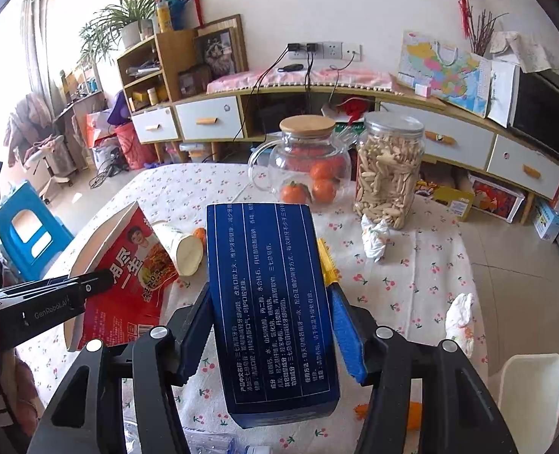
How far off is the point at <157, 171> from whoever took this picture?
(A) 0.853 metres
(B) 0.348 metres
(C) 0.545 metres
C
please estimate depth for the blue box @ <274, 305>
(A) 0.200 metres
(B) 0.103 metres
B
Is it the point at <159, 196> or the point at <393, 243> that's farther from the camera?
(A) the point at <159, 196>
(B) the point at <393, 243>
A
